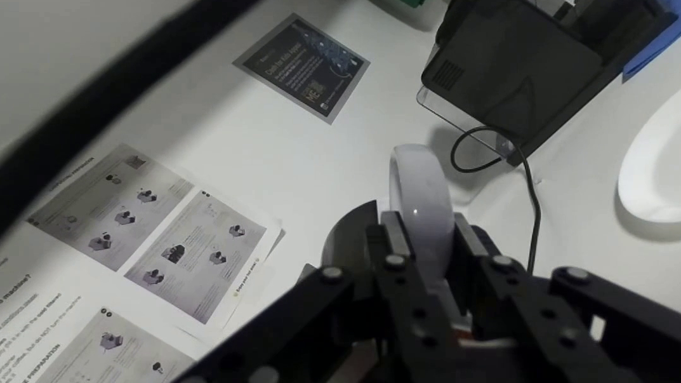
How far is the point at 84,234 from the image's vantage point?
0.518m

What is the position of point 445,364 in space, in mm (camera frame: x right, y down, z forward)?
(19, 32, 80)

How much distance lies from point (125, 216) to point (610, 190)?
0.591 metres

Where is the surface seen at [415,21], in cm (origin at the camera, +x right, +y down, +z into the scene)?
(22.8, -51.6, 132.2)

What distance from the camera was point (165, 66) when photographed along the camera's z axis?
29.59 inches

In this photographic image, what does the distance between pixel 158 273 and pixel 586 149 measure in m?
0.590

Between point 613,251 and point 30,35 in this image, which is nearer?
point 613,251

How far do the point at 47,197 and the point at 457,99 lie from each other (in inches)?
23.97

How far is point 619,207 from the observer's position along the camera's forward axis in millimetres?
479

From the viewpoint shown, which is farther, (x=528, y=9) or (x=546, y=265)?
(x=528, y=9)

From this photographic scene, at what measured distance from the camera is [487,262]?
0.429 feet

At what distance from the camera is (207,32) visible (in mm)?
856

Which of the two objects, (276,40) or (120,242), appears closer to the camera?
(120,242)

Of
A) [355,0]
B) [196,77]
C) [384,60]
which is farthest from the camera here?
[355,0]

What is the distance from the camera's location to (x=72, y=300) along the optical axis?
0.470 metres

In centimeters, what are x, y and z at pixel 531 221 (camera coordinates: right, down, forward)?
(27.5, 4.4, 62.9)

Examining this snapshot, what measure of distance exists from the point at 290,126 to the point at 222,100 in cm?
12.9

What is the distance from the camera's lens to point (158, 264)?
53.5 centimetres

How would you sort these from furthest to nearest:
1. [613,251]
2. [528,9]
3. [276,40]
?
[276,40], [528,9], [613,251]

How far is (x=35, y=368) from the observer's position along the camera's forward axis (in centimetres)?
42.1

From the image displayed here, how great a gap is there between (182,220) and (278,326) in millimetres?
528

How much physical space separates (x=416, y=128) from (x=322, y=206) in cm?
37.5

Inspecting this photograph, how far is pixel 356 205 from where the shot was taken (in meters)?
0.753
